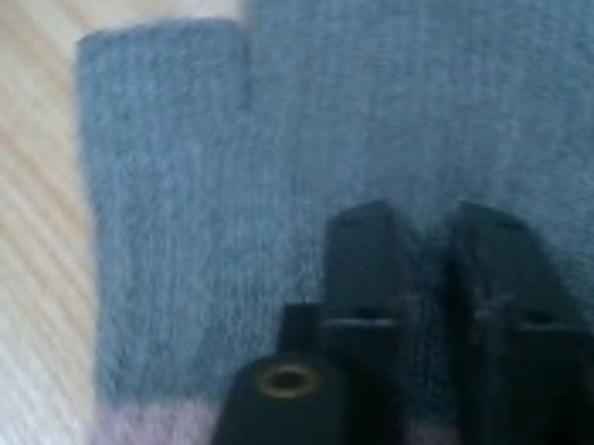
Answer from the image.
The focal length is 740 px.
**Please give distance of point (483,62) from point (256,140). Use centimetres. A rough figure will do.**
approx. 3 centimetres

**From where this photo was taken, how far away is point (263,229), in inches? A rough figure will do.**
approx. 4 inches

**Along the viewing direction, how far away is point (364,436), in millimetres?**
approx. 72 millimetres

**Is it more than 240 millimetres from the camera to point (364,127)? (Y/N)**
N

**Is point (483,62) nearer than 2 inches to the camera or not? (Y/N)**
N

